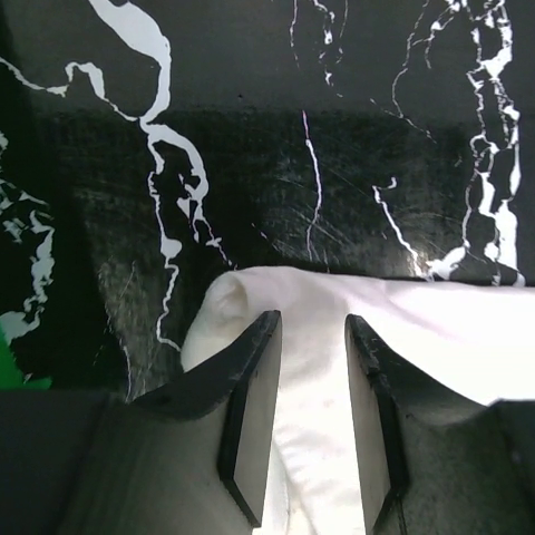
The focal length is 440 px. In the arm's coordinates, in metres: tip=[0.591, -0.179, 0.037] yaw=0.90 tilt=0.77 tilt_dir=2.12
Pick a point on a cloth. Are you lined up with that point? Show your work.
Cloth: pixel (496, 344)
Where the gripper would land if it went straight down: (299, 316)
Gap right in the image ≈ 0.094 m
Gap up in the image ≈ -0.020 m
Image right, in the arm's axes = (cos(yaw), sin(yaw)) = (cos(0.90), sin(0.90)) = (0.622, 0.783)
Image up, in the arm's axes = (-sin(yaw), cos(yaw)) = (-0.783, 0.622)
Move = gap right × image right + gap up × image up = 0.094 × (0.622, 0.783) + (-0.020) × (-0.783, 0.622) = (0.074, 0.061) m
Goal = tip + move = (0.591, -0.179) + (0.074, 0.061) = (0.665, -0.118) m
Length of the move = √(0.074² + 0.061²) = 0.096 m
Lined up (within 0.02 m)? 0.096 ≥ 0.02, so no
